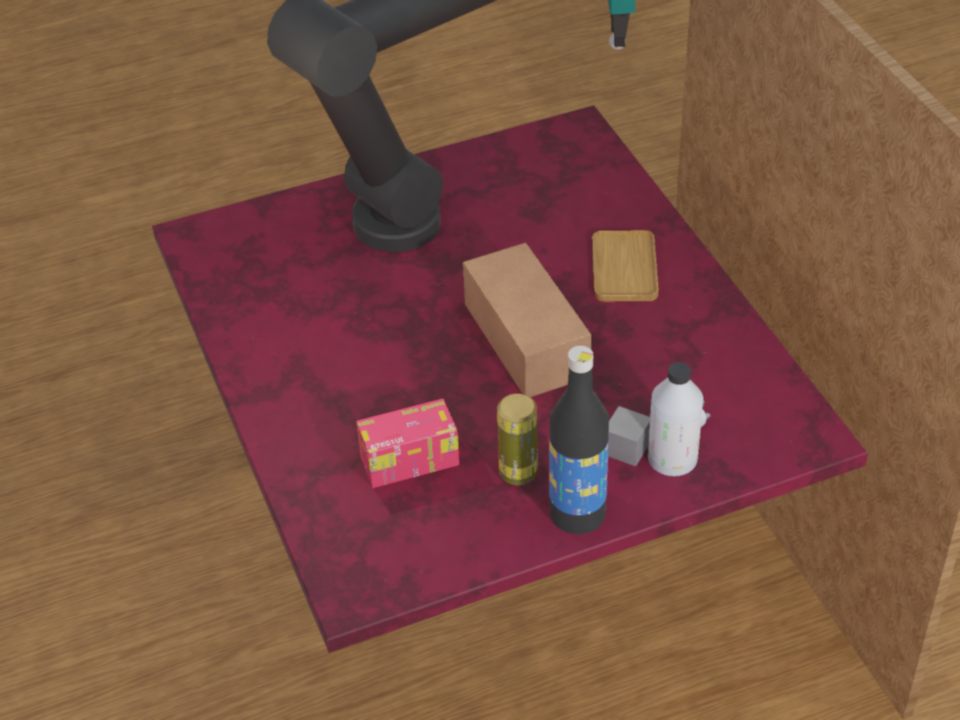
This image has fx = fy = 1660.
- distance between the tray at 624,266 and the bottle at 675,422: 0.45m
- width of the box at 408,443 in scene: 0.09m
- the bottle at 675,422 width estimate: 0.07m
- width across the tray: 0.10m
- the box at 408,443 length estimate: 0.14m
